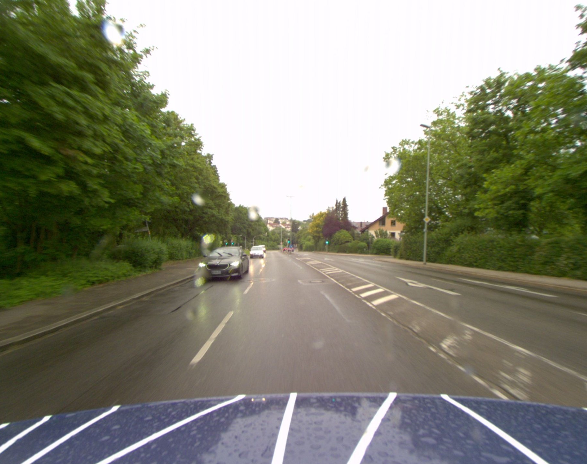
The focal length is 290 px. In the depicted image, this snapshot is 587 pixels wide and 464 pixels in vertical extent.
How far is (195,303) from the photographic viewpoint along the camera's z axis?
8.48 metres

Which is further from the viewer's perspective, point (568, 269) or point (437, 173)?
point (437, 173)

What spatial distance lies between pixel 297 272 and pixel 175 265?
10.1 m

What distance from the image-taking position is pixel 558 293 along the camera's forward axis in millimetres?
10340

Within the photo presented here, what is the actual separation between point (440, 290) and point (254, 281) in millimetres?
7575

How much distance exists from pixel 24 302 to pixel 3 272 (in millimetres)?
4940

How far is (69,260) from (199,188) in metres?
12.8

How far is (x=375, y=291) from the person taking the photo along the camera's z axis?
981cm

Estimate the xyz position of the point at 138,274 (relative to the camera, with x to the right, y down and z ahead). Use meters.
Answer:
(-7.60, 2.08, 14.40)

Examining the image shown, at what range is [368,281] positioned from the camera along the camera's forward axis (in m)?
12.6

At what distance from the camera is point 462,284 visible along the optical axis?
485 inches

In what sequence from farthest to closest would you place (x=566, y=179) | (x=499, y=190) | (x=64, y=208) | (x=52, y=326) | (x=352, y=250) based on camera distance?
(x=352, y=250) → (x=499, y=190) → (x=566, y=179) → (x=64, y=208) → (x=52, y=326)

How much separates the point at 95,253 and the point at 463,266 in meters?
21.0

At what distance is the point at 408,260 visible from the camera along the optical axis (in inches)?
1095

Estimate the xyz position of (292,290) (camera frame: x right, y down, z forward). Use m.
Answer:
(-0.03, 2.12, 10.58)

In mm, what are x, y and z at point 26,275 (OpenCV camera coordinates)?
(-9633, 1592, 10591)

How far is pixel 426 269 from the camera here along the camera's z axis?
20.1 metres

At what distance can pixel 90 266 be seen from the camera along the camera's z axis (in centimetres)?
1103

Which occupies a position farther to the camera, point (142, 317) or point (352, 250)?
point (352, 250)

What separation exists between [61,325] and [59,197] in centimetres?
299

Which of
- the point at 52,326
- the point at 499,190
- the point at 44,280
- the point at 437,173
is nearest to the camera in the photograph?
the point at 52,326

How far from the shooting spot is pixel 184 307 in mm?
8026

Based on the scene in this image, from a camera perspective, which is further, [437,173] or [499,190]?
[437,173]
